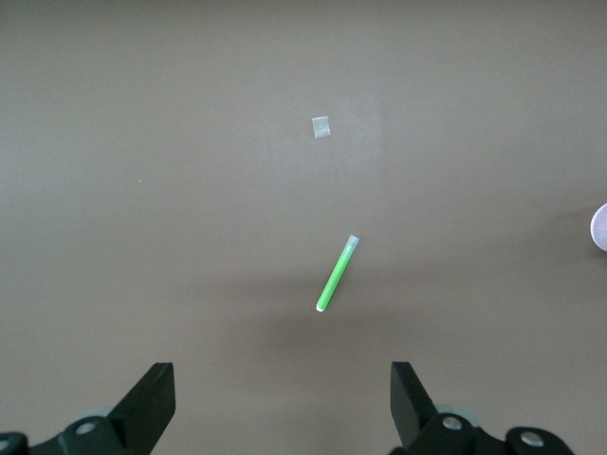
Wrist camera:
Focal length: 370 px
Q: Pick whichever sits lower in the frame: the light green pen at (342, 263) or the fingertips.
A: In the frame, the fingertips appear lower than the light green pen at (342, 263).
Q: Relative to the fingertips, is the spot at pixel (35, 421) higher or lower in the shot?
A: In the shot, the spot at pixel (35, 421) appears lower than the fingertips.
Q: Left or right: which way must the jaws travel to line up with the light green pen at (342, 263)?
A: The light green pen at (342, 263) lies to the gripper's right.
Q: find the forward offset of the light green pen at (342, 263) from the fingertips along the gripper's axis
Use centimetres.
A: To be level with the light green pen at (342, 263), the gripper must still advance 40.7cm.
